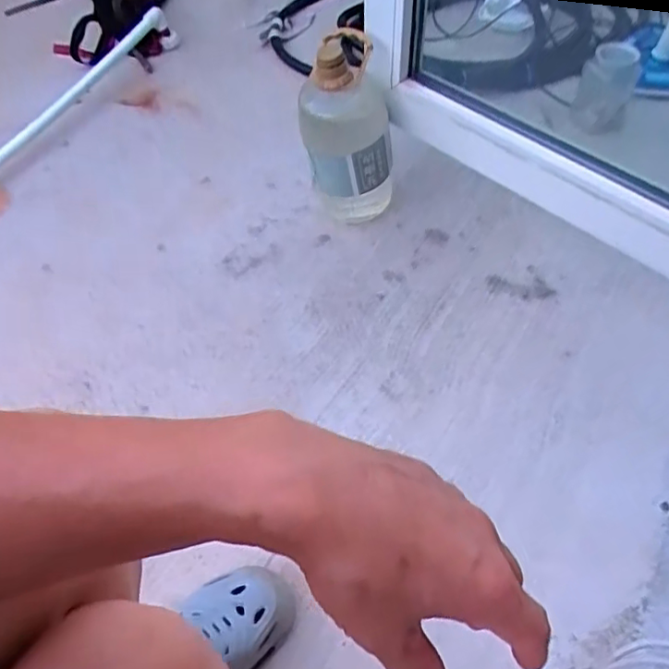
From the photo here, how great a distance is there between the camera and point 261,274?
0.957 metres

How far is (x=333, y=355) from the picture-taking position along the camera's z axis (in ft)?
2.869

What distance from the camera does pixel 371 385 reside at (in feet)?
2.790

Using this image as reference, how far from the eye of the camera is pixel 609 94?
1147 millimetres

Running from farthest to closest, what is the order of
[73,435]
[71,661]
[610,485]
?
[610,485] → [71,661] → [73,435]

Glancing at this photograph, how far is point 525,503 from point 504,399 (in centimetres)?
15.5

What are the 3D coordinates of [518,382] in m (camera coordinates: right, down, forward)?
(0.276, 0.071, 0.838)

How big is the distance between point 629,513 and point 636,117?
83.3 centimetres

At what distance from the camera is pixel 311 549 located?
0.639ft

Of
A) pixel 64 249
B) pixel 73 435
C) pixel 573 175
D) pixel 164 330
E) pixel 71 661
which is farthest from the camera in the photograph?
pixel 64 249

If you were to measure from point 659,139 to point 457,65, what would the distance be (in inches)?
17.65

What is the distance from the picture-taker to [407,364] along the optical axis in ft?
2.841

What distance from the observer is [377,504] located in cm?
20.7

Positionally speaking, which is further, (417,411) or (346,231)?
(346,231)

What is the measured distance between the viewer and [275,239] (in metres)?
1.008

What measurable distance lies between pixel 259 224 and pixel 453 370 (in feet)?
1.463

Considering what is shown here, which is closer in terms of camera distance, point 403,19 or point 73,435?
point 73,435

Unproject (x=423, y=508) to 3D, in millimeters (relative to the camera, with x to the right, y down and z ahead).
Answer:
(35, 68, 217)

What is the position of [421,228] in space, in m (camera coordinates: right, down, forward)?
(0.157, -0.191, 1.009)

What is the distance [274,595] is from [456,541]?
487 mm

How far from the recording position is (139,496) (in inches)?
7.56

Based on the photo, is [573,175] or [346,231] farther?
[346,231]

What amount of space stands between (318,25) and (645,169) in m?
0.850
